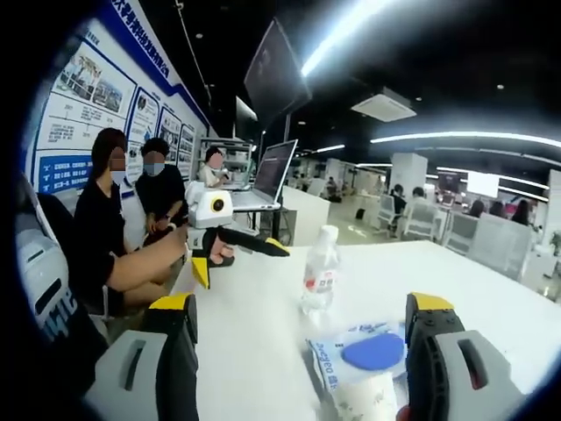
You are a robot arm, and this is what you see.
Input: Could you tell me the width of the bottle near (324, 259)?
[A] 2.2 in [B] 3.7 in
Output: A
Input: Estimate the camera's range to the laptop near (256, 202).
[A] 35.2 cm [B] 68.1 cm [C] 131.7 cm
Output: B
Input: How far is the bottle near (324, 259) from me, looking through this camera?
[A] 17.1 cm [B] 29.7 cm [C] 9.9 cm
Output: B
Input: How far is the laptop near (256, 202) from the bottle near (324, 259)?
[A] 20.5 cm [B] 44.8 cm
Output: B
